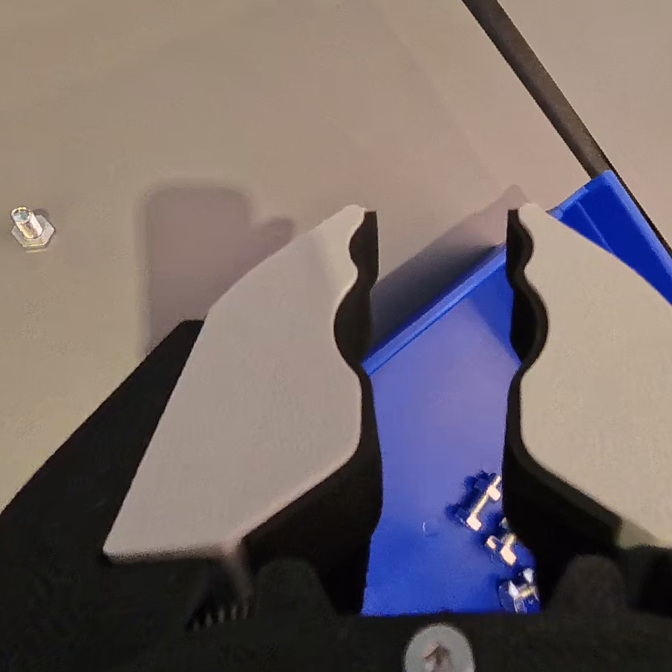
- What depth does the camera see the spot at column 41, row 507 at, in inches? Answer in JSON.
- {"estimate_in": 3.1}
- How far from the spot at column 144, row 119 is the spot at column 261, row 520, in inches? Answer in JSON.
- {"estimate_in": 10.9}
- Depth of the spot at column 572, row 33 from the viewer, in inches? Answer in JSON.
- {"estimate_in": 14.4}
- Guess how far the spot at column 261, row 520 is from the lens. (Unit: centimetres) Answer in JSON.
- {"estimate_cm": 7.2}
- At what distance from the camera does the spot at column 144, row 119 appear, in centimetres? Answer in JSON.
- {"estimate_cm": 30.4}
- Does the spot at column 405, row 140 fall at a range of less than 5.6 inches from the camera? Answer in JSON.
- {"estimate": false}
